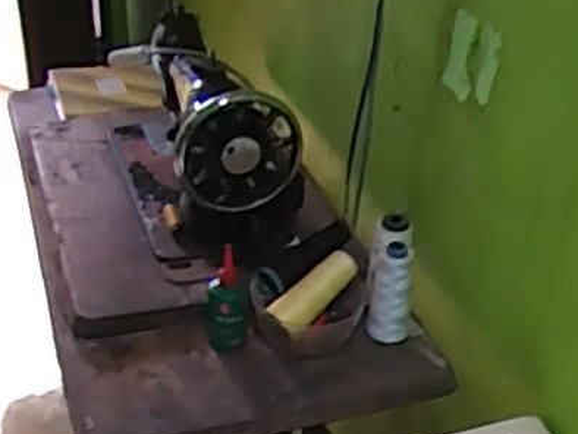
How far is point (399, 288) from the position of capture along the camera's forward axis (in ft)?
2.940

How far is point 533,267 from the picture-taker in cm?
83.2

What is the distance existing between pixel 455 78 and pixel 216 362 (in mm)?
383

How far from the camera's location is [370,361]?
87.6cm

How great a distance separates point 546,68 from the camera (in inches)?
30.81

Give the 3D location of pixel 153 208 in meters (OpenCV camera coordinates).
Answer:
(-0.172, -0.010, 1.093)

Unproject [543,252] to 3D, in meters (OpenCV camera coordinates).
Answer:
(0.235, 0.033, 0.806)

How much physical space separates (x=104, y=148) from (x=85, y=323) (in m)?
0.389

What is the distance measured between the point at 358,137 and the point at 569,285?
349 millimetres

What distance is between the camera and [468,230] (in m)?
0.938

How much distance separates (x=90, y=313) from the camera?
0.937m

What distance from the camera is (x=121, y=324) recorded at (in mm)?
930

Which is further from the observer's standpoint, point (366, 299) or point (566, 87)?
point (366, 299)

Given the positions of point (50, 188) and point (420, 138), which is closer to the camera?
point (420, 138)

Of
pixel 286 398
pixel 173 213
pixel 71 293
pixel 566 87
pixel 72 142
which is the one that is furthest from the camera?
pixel 72 142

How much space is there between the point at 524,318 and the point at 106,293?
1.475ft

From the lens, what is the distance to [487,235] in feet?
2.968

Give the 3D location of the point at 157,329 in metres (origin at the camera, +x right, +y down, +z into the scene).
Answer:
(-0.142, 0.121, 0.927)

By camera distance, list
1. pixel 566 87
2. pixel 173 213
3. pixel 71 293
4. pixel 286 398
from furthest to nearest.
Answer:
pixel 173 213
pixel 71 293
pixel 286 398
pixel 566 87

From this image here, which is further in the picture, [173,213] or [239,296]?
[173,213]

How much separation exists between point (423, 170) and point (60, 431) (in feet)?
3.107

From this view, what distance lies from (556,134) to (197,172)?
0.372 m

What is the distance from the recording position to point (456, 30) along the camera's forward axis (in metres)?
0.894
